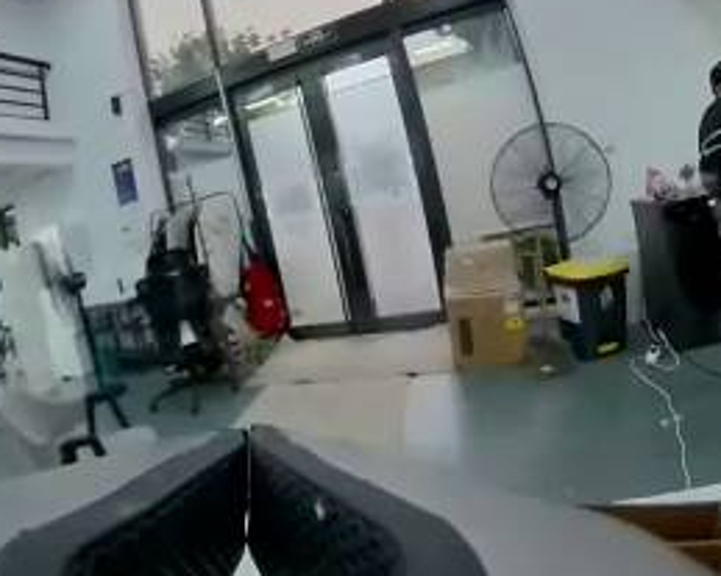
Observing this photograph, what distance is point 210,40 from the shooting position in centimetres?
338.5

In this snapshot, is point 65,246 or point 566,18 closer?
point 566,18

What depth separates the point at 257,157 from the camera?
3587mm

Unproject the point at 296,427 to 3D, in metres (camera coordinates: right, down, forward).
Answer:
(-0.339, 0.796, 2.359)

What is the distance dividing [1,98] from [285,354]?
12.768 feet

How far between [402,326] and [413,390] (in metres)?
1.098

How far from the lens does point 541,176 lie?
272.3 cm

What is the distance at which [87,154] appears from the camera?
141.43 inches

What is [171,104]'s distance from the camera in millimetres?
3563

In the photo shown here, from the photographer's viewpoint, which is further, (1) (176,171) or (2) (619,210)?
(1) (176,171)

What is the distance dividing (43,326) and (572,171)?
4972 mm

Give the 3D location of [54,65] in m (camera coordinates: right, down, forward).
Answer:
(-3.337, -2.479, 3.446)

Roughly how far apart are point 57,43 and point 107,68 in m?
0.951

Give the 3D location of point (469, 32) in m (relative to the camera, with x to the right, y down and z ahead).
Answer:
(0.942, -1.961, 3.009)

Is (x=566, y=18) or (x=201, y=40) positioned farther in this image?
(x=201, y=40)

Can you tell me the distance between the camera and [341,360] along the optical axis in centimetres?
326.1

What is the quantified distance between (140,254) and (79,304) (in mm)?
861

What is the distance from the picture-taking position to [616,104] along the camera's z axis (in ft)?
8.801

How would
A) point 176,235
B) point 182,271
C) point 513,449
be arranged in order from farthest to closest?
point 176,235 → point 182,271 → point 513,449

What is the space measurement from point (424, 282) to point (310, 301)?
1.009 metres

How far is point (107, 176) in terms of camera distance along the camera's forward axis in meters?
3.591

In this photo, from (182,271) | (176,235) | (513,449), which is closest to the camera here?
(513,449)

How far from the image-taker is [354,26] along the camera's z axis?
3.092m
